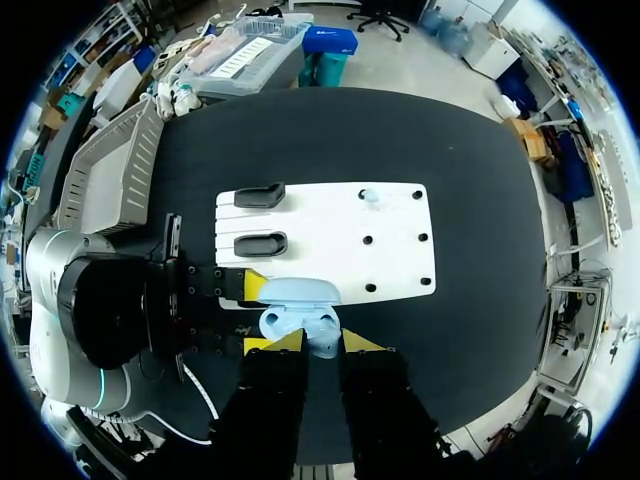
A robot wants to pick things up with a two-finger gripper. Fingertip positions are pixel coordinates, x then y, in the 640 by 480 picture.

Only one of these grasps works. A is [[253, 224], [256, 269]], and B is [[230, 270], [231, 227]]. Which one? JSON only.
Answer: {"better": "A", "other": "slips"}

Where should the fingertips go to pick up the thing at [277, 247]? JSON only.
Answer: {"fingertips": [[232, 253], [297, 240]]}

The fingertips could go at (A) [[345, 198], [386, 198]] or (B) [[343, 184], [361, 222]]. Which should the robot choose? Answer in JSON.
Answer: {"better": "A", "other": "slips"}

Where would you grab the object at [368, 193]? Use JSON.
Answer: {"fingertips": [[353, 200], [379, 196]]}

